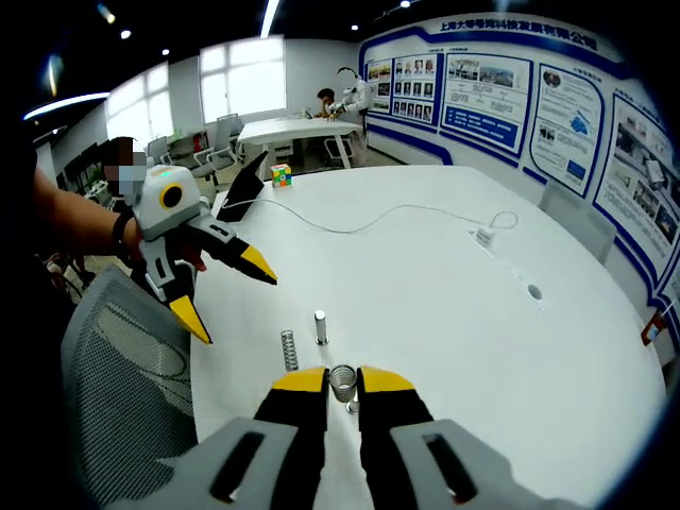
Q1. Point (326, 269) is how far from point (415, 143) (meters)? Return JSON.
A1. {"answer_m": 3.23}

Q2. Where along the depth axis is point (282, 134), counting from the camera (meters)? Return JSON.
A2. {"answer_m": 1.71}

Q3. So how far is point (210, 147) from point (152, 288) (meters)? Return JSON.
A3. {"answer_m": 4.50}

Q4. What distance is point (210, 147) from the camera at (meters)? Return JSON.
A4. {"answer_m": 3.29}

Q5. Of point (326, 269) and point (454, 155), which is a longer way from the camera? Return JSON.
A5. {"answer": "point (454, 155)"}

